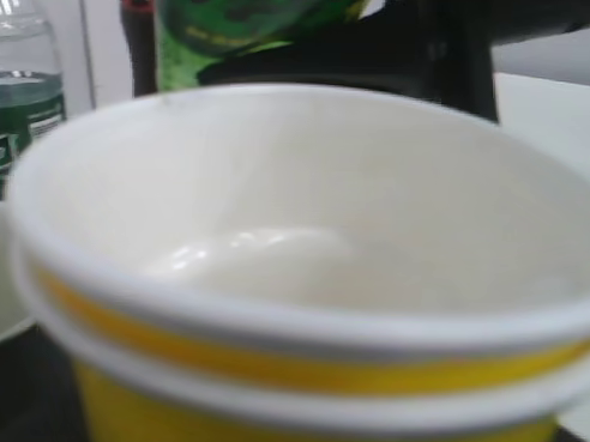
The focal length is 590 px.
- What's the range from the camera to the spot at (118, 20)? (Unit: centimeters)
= 49.8
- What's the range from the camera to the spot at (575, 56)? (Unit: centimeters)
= 67.6
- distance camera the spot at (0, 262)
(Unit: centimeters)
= 18.7
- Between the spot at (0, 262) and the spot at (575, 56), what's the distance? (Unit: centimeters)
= 66.7
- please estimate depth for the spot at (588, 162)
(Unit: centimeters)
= 46.0
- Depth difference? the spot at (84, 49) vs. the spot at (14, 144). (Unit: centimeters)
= 17.9
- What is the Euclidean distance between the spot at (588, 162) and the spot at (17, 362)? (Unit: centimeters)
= 43.8
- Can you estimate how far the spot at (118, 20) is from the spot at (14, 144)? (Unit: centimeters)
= 23.3
